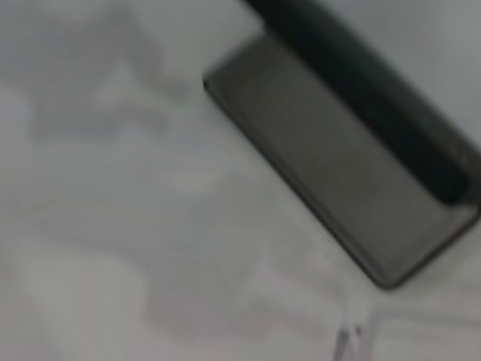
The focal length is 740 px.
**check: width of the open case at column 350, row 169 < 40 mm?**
No.

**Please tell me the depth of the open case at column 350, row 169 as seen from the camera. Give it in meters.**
Approx. 0.40 m.

